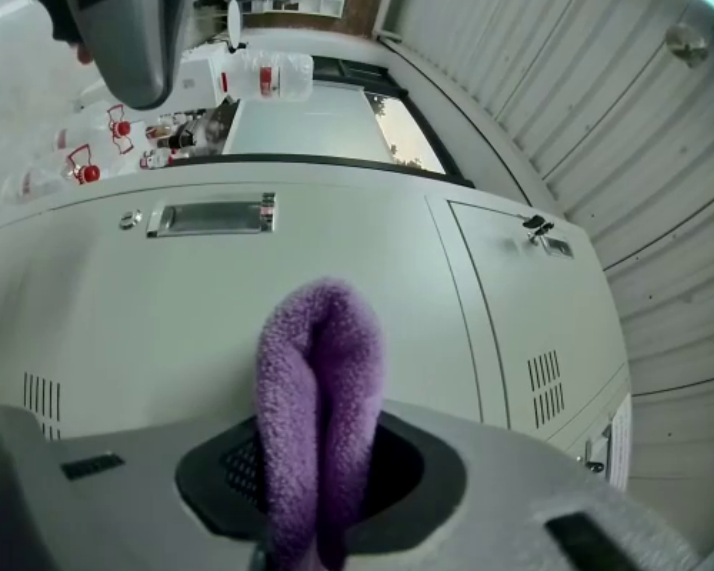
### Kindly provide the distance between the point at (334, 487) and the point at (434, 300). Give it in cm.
14.5 cm

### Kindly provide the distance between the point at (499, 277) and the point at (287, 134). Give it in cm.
171.7 cm

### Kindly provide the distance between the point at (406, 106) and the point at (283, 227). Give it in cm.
289.0 cm

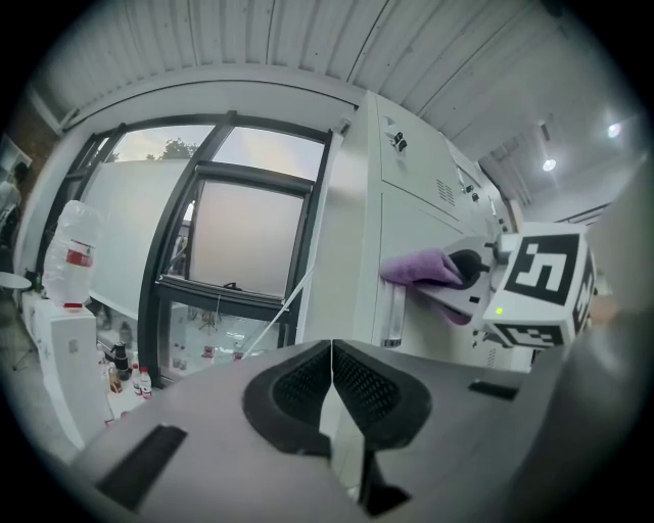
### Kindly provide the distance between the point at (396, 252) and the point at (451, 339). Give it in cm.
22.6 cm

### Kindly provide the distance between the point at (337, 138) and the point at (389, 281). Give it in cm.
111.3 cm

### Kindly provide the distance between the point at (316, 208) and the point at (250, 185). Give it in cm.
50.5 cm

